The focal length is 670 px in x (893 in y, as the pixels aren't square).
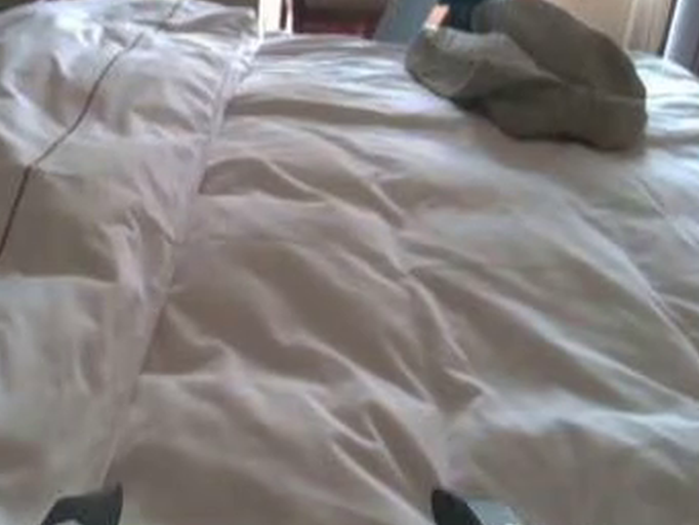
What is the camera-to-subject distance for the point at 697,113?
54.42 inches

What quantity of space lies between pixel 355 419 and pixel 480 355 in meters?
0.169

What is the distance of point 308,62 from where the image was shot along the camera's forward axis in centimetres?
146.0

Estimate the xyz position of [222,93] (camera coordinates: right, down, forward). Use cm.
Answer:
(-22.0, -21.6, 112.7)

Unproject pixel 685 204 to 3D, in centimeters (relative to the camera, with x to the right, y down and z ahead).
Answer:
(45.5, -5.9, 100.3)

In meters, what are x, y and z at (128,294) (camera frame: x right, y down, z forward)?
(-0.213, 0.023, 0.617)

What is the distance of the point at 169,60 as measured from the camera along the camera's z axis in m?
1.115

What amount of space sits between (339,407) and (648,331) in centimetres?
36.0

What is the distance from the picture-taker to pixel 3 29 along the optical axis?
1102 millimetres

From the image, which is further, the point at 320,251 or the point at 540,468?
the point at 320,251

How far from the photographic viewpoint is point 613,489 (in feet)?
1.856

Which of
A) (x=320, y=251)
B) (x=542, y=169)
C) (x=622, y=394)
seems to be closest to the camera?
(x=622, y=394)

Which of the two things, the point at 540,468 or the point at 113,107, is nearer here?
the point at 540,468

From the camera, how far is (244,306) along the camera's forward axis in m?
0.681

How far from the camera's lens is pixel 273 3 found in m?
3.529

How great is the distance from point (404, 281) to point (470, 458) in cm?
22.0

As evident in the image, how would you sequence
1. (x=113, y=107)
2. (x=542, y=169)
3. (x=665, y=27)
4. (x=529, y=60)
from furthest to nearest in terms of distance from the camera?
(x=665, y=27) → (x=529, y=60) → (x=542, y=169) → (x=113, y=107)

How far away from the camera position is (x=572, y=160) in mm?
1132

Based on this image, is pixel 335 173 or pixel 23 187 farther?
pixel 335 173

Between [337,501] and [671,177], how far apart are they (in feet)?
2.552

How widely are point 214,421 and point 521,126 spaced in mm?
846

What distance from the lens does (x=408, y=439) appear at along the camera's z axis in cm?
57.0

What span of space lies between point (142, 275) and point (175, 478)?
0.210 m
